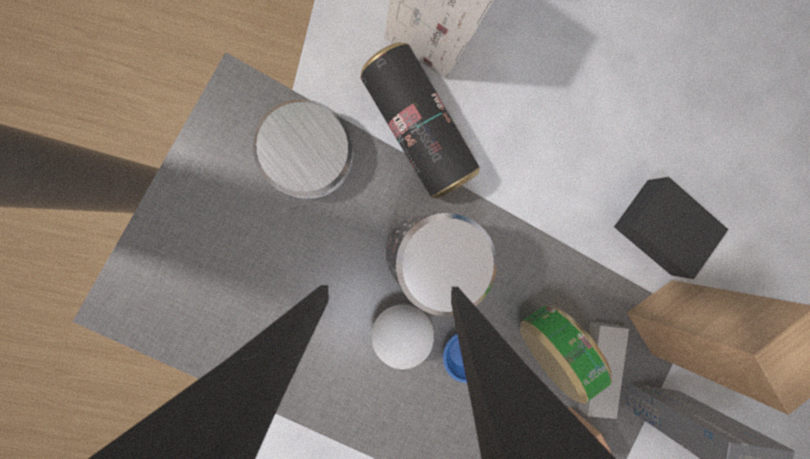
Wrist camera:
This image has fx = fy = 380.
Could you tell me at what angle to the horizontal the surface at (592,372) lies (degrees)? 4
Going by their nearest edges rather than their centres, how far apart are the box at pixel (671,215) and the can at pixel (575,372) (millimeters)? 114
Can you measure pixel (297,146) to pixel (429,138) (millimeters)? 114
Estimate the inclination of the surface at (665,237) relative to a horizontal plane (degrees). 0
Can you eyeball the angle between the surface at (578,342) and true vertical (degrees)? 60
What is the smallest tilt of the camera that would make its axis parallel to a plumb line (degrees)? 7
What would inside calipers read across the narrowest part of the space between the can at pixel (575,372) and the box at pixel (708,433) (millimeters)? 70
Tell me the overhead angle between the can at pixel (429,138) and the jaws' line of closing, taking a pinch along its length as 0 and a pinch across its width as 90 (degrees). 58
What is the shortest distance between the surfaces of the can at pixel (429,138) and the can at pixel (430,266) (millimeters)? 16
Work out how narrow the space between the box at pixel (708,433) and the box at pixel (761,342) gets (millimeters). 34
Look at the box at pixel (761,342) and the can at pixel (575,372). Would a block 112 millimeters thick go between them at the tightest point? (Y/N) N.
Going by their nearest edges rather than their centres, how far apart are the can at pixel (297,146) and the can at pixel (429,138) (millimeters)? 34
